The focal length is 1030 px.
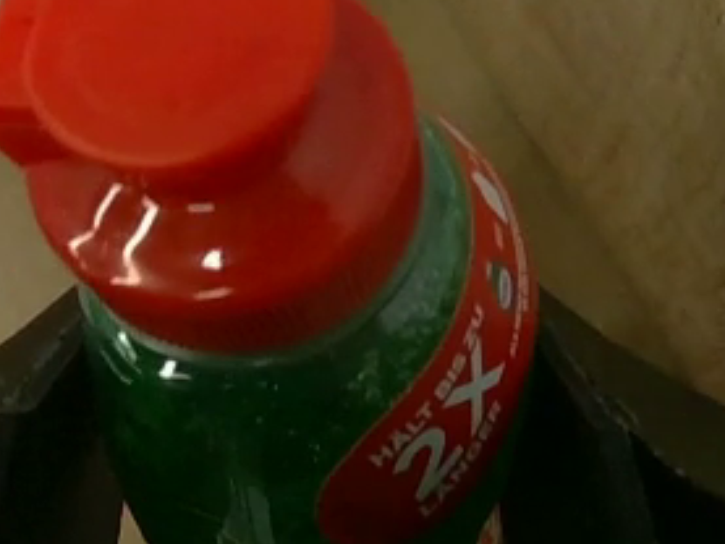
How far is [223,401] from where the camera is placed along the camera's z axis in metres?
0.09

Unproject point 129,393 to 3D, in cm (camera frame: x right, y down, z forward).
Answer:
(-2.2, 1.1, 9.7)

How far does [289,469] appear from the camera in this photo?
0.10 metres

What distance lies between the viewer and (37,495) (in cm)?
9.2

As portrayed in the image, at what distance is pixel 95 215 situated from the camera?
0.257 feet

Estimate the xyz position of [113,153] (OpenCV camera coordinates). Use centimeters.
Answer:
(-1.7, -0.8, 6.9)

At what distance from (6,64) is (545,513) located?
0.07 meters

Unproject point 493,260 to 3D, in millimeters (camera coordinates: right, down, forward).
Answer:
(13, -1, 100)

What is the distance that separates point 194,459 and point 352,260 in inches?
1.13

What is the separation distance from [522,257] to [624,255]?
0.25 m

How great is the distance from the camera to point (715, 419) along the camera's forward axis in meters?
0.09

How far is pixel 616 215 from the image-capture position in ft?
1.08

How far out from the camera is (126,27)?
0.07 metres

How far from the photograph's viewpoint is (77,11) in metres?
0.07

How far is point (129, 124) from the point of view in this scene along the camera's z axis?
7.0 cm
